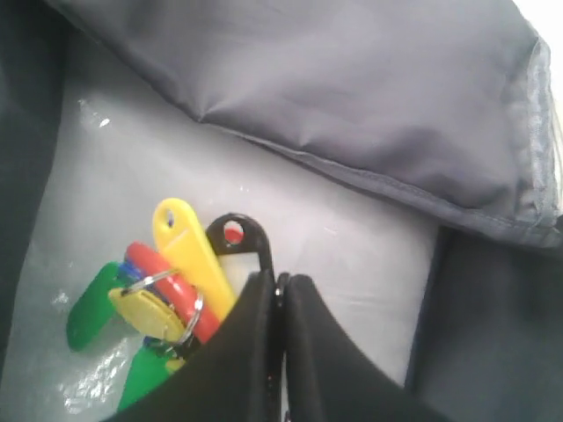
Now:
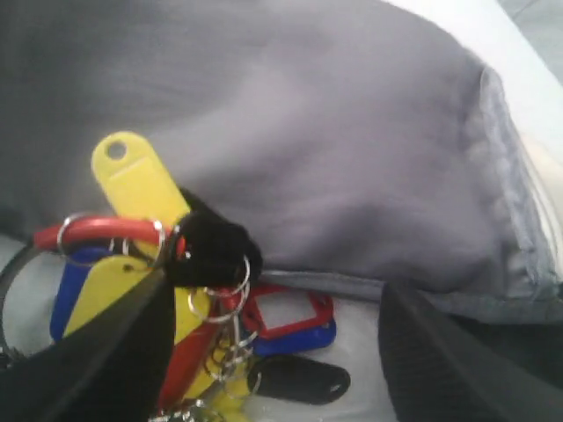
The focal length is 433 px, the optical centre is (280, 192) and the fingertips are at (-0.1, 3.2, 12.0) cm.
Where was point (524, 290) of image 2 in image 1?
[529, 217]
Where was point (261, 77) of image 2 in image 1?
[349, 17]
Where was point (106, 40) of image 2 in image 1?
out of view
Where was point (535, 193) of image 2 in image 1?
[555, 145]
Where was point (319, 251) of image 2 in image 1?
[380, 157]
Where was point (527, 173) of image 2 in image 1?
[552, 130]
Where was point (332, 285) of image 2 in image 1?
[382, 187]
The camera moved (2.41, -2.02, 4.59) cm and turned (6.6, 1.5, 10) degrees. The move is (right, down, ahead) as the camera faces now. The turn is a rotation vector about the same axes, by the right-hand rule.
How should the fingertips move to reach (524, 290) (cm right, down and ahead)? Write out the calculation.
Same point in image 1: (529, 217)
Lens distortion: small
With the camera's turn undone = (529, 217) rotated by (-6.6, -1.5, -10) degrees = (521, 224)
Shift in y = 224 - 290 = -66 px
Pixels from centre = 224 - 192 = 32 px
Depth = (focal length · move down - pixels from centre · move ahead) / shift = (433 · (-2.02) - 32 · 4.59) / (-66) = (-874.66 - 146.88) / (-66) = -1021.54 / (-66) = 15.5 cm
Right of the camera = (x - centre x) · depth / focal length = (524 - 280) · 15.5 / 433 = 8.7 cm
Down from the camera = (y - centre y) · depth / focal length = (290 - 192) · 15.5 / 433 = 3.5 cm
Offset = (right, down, depth) - fingertips = (8.7, 3.5, 15.5) - (-0.1, 3.2, 12.0) = (8.8, 0.3, 3.5) cm
Would the fingertips close on that exact spot? no
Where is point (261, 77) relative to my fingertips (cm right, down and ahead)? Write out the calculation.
Same point in image 1: (349, 17)
Lens distortion: small
With the camera's turn undone = (349, 17) rotated by (-6.6, -1.5, -10) degrees = (309, 65)
Shift in x = 309 - 261 = 48 px
Pixels from centre = 309 - 280 = 29 px
Depth = (focal length · move right - pixels from centre · move ahead) / shift = (433 · 2.41 - 29 · 4.59) / 48 = (1043.53 - 133.11) / 48 = 910.42 / 48 = 19.0 cm
Right of the camera = (x - centre x) · depth / focal length = (261 - 280) · 19.0 / 433 = -0.8 cm
Down from the camera = (y - centre y) · depth / focal length = (77 - 192) · 19.0 / 433 = -5.0 cm
Offset = (right, down, depth) - fingertips = (-0.8, -5.0, 19.0) - (-0.1, 3.2, 12.0) = (-0.7, -8.2, 7.0) cm
Would the fingertips close on that exact spot? no
